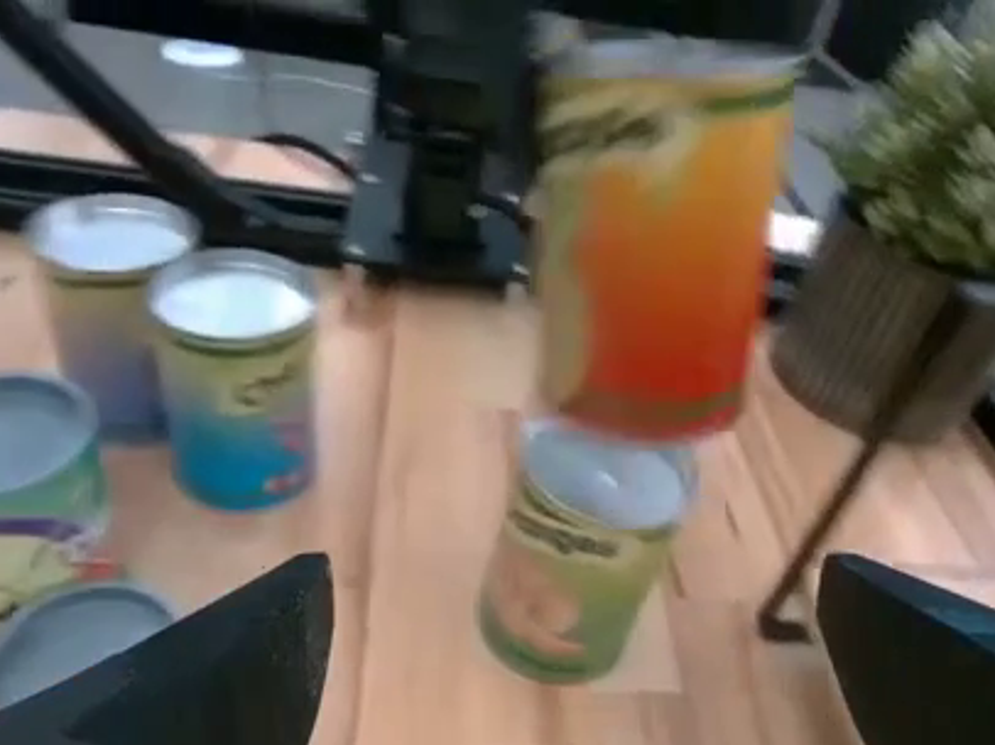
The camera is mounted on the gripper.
Does the extended centerline of the gripper come within 2 cm of the orange-labelled can seen at 655,234?
Answer:
No
What depth does the camera see the orange-labelled can seen at 655,234 at?
Answer:
~19.4 cm
